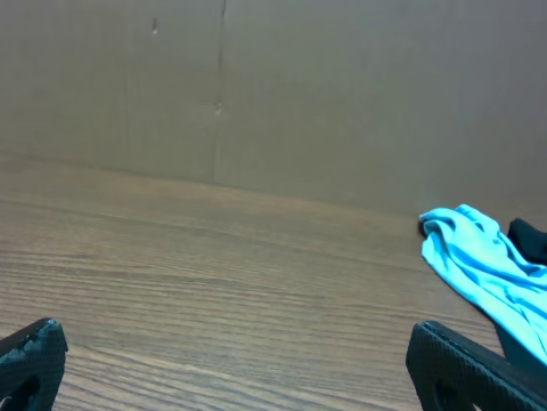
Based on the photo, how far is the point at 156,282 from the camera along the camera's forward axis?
0.386m

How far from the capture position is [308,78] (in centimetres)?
55.8

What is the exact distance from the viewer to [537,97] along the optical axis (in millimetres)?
566

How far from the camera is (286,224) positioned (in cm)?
55.1

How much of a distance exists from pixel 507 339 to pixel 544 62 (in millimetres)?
388

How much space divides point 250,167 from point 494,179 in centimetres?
39.0

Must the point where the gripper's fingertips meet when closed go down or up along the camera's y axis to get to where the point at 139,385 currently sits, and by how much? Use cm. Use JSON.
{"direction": "down", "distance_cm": 10.5}

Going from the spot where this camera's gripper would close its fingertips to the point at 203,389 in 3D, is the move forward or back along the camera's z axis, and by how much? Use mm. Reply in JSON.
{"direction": "forward", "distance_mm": 191}

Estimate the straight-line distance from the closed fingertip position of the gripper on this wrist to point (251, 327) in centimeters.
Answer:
27.3

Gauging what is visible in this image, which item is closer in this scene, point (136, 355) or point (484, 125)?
point (136, 355)

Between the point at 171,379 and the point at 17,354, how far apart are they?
0.243 m

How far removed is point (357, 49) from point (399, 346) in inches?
15.60

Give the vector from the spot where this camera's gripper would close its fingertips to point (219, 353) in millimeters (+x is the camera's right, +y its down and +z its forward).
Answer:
(-38, 94, 225)

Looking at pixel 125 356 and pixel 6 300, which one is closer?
pixel 125 356

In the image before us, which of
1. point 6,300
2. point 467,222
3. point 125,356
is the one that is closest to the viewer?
point 125,356

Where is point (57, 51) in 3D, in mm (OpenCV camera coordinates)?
(-339, -241, 544)

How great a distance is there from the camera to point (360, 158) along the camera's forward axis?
2.006ft

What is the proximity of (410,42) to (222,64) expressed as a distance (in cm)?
26.8

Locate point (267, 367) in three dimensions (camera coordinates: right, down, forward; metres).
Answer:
(-0.006, 0.137, 0.316)

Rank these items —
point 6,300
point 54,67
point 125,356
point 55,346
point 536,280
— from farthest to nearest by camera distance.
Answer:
1. point 54,67
2. point 536,280
3. point 6,300
4. point 125,356
5. point 55,346

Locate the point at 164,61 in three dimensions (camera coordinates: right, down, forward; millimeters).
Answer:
(-167, -221, 549)

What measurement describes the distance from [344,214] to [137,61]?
0.406m

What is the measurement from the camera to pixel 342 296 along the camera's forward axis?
0.421 meters

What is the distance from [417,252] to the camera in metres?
0.534

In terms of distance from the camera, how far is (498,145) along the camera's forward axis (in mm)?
598

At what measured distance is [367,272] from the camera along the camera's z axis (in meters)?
0.472

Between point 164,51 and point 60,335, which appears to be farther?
point 164,51
